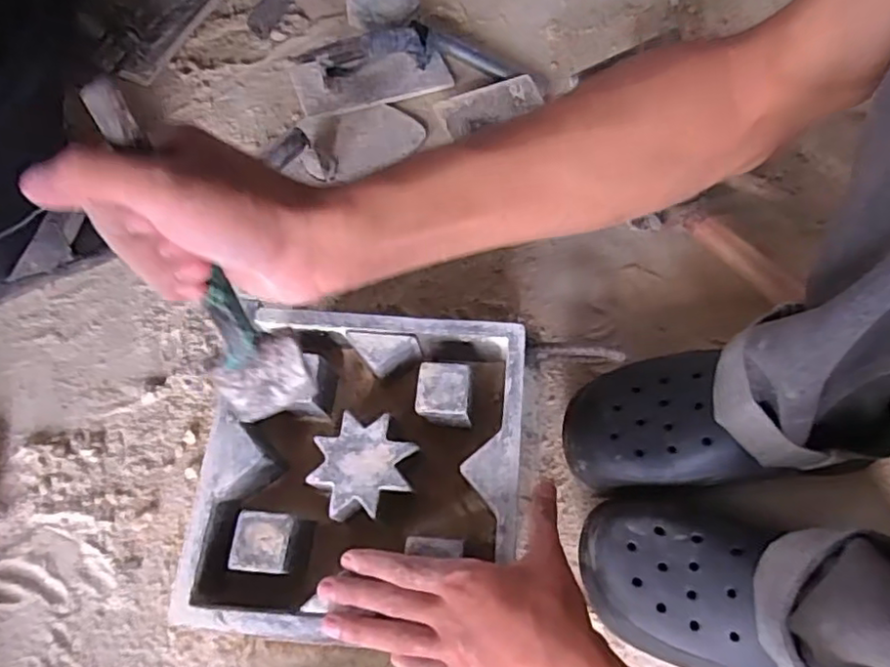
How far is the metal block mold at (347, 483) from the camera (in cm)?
47.3
